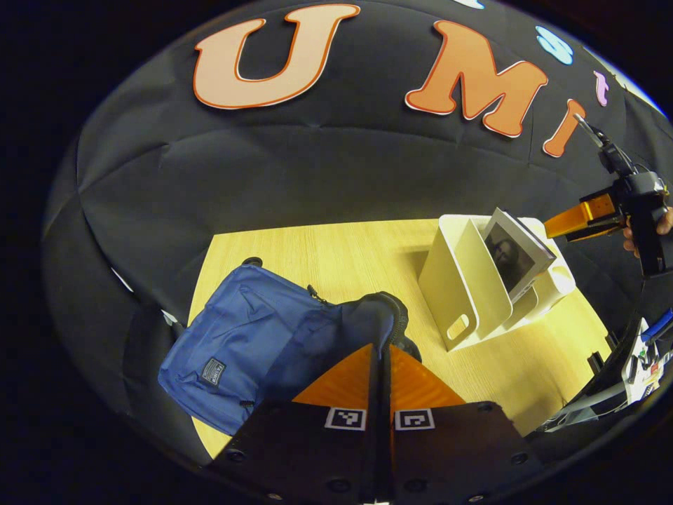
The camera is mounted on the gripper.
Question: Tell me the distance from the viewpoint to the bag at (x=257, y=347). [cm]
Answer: 29.7 centimetres.

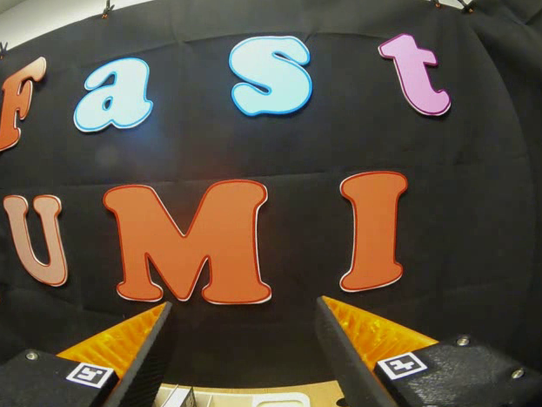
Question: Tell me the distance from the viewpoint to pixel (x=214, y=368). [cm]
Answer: 56.9 centimetres.

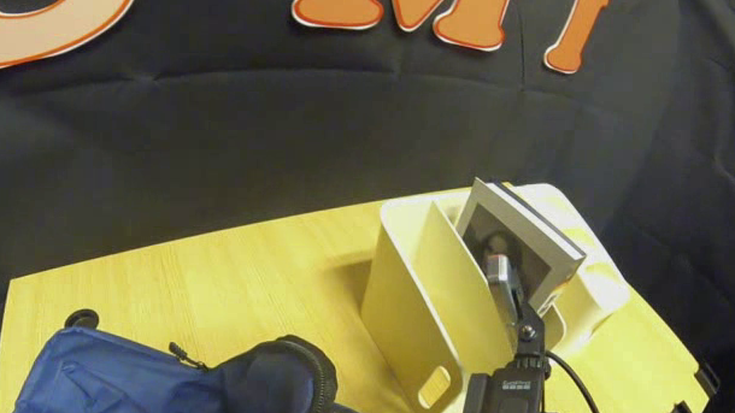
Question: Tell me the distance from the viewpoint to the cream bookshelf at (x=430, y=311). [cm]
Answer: 36.7 centimetres.

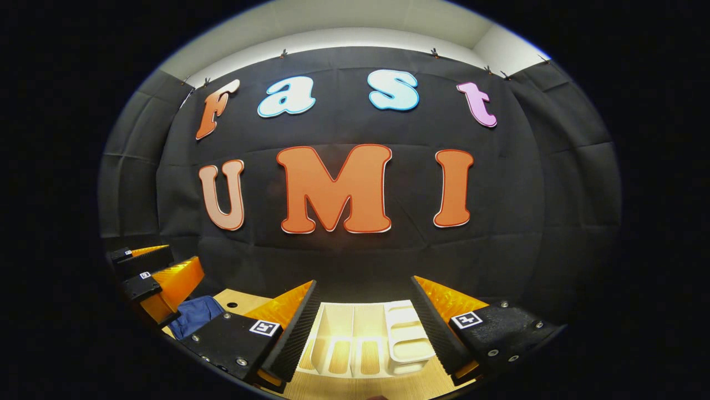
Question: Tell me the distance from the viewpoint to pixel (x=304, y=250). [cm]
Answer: 54.9 centimetres.

